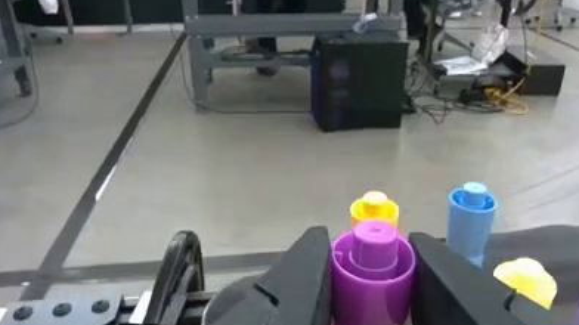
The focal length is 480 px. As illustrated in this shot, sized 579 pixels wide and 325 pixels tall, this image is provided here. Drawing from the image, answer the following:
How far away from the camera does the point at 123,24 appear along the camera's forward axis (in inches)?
175.04

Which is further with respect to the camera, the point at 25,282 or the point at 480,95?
the point at 480,95

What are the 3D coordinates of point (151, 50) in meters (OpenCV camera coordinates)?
(-1.131, -0.922, 4.082)

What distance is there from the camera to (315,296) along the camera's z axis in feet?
0.244

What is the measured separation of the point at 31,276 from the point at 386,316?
1.807 m

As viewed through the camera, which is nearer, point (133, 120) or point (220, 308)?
point (220, 308)

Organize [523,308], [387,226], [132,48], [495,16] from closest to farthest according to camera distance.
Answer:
[523,308] < [387,226] < [495,16] < [132,48]

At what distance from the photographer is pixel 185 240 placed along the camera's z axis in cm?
29.7

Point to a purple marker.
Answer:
[369,305]

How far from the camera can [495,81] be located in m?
3.083

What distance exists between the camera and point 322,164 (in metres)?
2.297

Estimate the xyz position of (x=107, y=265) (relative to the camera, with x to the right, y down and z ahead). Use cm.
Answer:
(-61.7, 35.1, 168.4)

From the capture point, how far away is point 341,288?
0.094m

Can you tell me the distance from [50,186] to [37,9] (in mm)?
2743

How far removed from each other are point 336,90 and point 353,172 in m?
0.517

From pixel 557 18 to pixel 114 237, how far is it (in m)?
5.019

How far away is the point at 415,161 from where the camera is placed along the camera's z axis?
2.293 m

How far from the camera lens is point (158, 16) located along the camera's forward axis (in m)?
4.436
